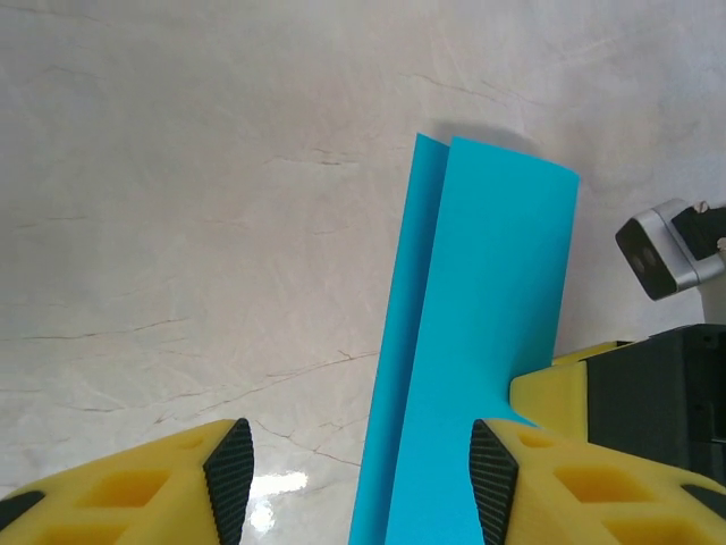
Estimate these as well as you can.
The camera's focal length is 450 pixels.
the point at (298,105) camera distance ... 0.17 m.
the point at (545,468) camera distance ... 0.07 m.
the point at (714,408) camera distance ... 0.16 m.
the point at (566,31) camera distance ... 0.26 m.
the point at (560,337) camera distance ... 0.28 m.
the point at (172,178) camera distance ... 0.14 m.
